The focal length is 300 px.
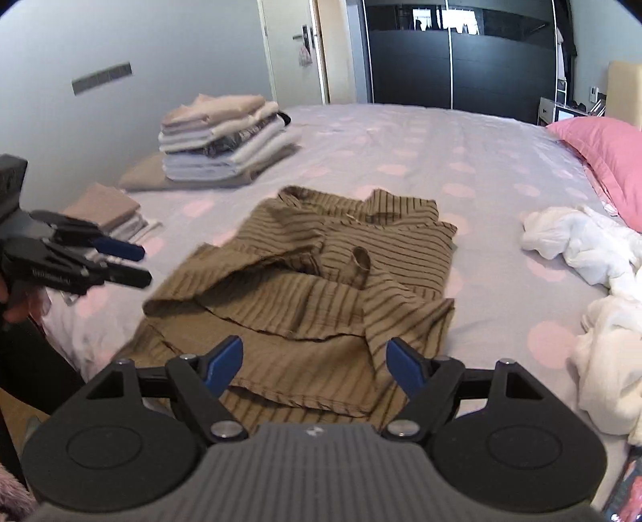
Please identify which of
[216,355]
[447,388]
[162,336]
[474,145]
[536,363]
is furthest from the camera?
[474,145]

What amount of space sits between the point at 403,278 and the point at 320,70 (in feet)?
7.599

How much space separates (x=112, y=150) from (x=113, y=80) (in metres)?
0.457

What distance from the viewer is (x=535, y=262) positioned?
1.205ft

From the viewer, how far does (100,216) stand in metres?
0.492

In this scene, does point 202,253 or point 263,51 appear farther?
point 263,51

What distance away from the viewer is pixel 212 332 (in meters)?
0.325

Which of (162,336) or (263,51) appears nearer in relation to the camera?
(162,336)

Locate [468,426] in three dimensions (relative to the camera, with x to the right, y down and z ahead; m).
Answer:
(0.034, 0.033, 0.056)

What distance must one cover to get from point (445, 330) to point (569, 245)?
286mm

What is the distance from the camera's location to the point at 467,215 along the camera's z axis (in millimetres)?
482

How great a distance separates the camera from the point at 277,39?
6.549 ft

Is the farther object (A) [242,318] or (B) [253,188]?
(B) [253,188]

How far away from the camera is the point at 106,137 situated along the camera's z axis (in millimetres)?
1325

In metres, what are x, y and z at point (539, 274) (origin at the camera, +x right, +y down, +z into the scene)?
(0.314, -0.005, 0.349)

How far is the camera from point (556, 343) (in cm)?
26.1

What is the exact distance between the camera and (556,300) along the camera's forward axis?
30.8 cm

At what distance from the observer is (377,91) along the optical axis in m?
2.137

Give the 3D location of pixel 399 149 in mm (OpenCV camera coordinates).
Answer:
(228, -353, 771)

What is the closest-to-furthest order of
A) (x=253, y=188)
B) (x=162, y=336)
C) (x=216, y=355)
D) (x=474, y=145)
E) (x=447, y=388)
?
(x=447, y=388), (x=216, y=355), (x=162, y=336), (x=253, y=188), (x=474, y=145)

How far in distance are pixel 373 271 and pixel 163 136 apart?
63.3 centimetres

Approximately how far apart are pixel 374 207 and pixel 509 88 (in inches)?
84.56

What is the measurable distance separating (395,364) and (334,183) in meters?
0.558
